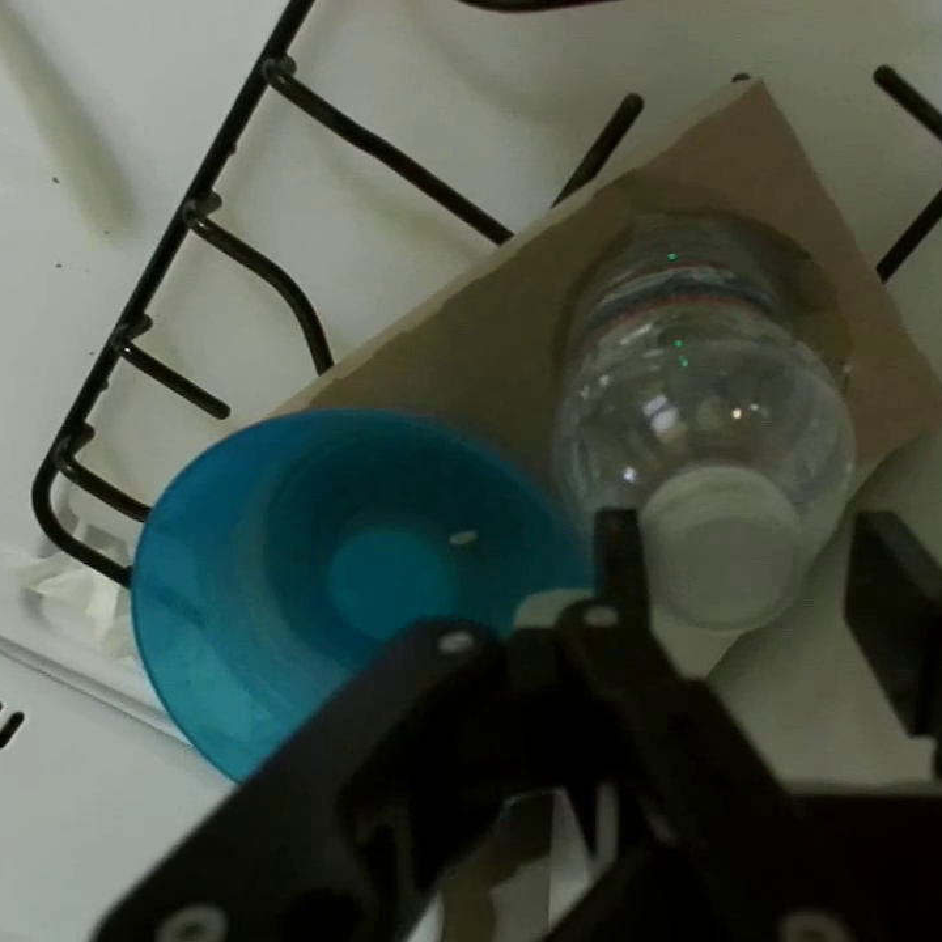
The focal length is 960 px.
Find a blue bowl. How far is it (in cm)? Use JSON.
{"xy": [349, 525], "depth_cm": 27.4}
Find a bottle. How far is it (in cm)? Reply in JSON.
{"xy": [704, 429], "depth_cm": 18.8}
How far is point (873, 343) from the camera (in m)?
0.274
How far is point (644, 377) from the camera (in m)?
0.197
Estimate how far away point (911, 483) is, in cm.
39.4
